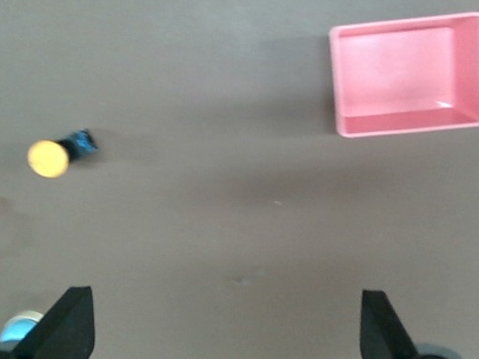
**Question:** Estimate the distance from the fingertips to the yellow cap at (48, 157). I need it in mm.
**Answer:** roughly 373 mm

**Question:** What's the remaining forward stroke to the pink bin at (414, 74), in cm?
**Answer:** roughly 35.6 cm

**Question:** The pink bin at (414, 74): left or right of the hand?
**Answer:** right

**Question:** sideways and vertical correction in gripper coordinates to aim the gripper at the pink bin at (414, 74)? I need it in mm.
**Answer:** 185 mm right; 88 mm up

